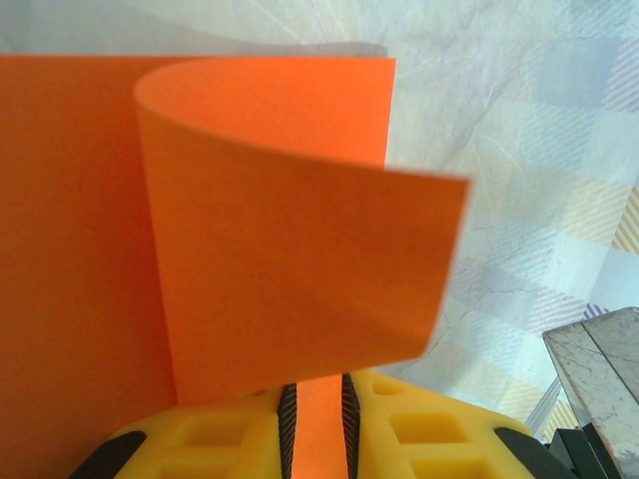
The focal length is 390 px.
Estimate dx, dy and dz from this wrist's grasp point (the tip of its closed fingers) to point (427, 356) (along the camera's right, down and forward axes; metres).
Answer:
(0.044, 0.011, 0.062)

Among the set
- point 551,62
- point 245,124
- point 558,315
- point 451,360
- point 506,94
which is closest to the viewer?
point 245,124

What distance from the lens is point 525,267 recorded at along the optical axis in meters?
0.218

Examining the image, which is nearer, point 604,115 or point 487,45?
point 487,45

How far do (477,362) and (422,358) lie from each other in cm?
7.8

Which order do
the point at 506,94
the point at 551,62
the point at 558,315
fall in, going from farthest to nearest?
the point at 558,315, the point at 551,62, the point at 506,94

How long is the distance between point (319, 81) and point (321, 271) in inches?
1.30

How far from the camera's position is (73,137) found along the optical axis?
0.152ft

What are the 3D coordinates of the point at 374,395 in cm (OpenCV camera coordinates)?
(1.2, 2.9, 7.4)

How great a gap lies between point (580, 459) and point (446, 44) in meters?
0.134

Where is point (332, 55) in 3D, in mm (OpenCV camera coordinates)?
(3, -34, 71)

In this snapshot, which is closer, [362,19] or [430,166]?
[362,19]

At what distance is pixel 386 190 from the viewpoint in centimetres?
6.4

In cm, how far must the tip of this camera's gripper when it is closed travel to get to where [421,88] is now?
7.6

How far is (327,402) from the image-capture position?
0.345 ft

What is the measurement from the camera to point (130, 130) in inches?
1.98

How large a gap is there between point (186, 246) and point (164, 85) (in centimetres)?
2.3

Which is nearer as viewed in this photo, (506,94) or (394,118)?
(394,118)

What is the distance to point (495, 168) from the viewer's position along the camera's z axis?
14.1 cm

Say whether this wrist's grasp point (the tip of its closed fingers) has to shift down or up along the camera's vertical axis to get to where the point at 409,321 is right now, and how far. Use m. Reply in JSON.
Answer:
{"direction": "up", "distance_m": 0.019}

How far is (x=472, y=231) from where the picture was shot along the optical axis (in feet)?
0.476

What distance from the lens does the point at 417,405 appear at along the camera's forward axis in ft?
0.230

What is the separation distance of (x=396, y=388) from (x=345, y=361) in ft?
0.039

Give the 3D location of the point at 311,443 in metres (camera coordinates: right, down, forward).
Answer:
(-0.001, 0.055, 0.106)

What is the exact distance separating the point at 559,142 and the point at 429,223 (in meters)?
0.162

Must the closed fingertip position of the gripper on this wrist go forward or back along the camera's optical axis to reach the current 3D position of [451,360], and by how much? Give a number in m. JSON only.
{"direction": "forward", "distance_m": 0.085}

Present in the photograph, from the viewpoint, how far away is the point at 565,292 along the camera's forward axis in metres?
0.345
